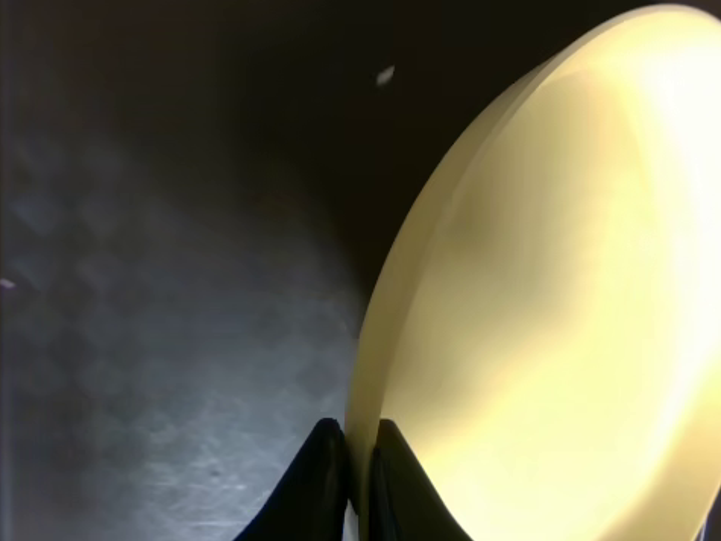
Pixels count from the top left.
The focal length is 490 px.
Input: What's the distance between the spot at (260, 303) and the spot at (223, 493) in metres? Answer in JSON.
Output: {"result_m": 0.068}
Input: Camera-to-spot at (141, 271) range in metres? Answer in JSON.
Output: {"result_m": 0.154}
Input: Estimate the true distance between the spot at (325, 120) and the spot at (216, 269). [metres] Answer in JSON.
Output: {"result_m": 0.060}
Input: Depth reading at the spot at (152, 183) in metres? Answer in JSON.
Output: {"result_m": 0.151}
Input: Estimate the camera's range to the spot at (216, 269). [metres] Answer in JSON.
Output: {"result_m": 0.159}
Input: How much distance separates the camera from the spot at (260, 303) in metres? Answer in JSON.
Output: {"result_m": 0.163}
Input: i need the depth for the spot at (223, 493)
[metres] Answer in JSON.
Output: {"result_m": 0.169}
